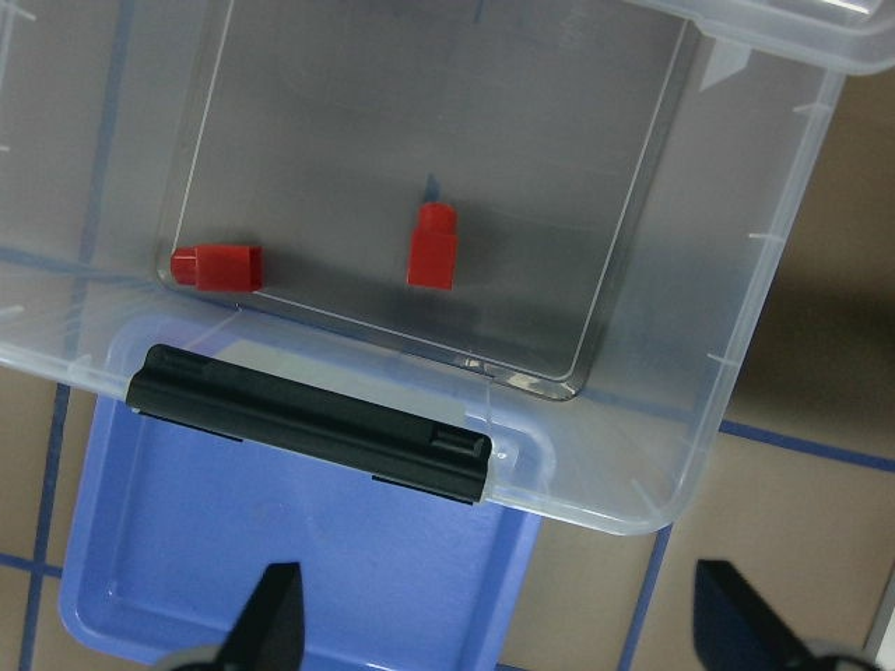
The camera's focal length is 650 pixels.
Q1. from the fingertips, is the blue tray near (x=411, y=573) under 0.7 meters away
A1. yes

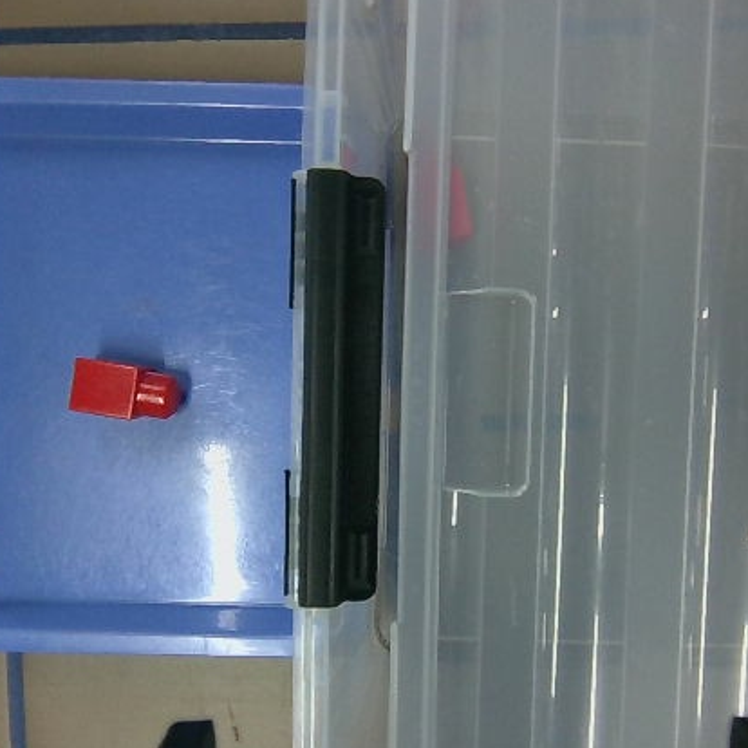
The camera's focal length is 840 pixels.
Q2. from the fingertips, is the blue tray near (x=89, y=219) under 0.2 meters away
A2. no

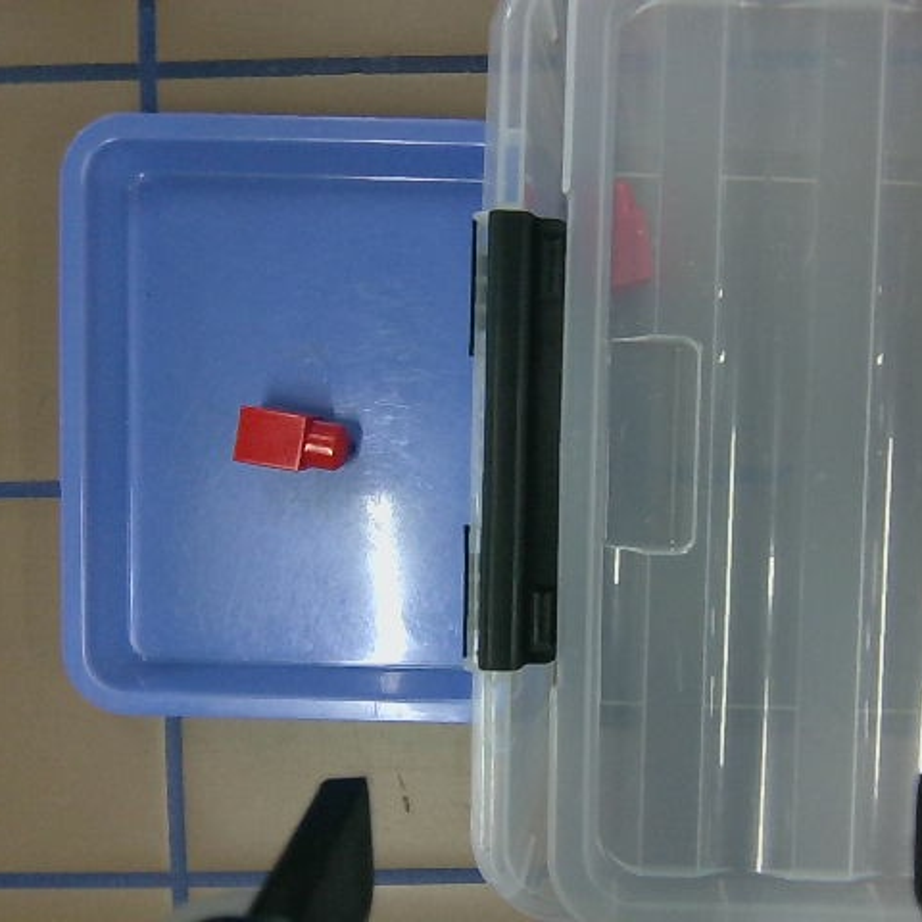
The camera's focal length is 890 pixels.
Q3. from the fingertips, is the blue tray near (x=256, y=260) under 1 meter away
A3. yes

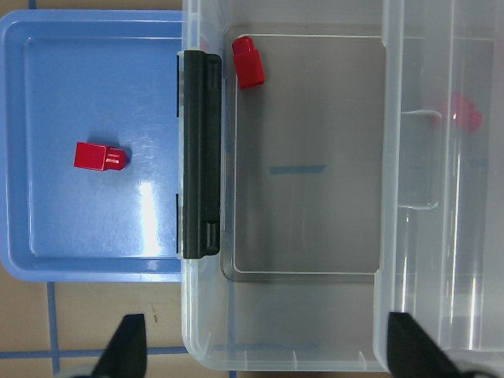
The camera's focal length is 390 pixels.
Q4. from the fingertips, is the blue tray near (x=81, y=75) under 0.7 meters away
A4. yes

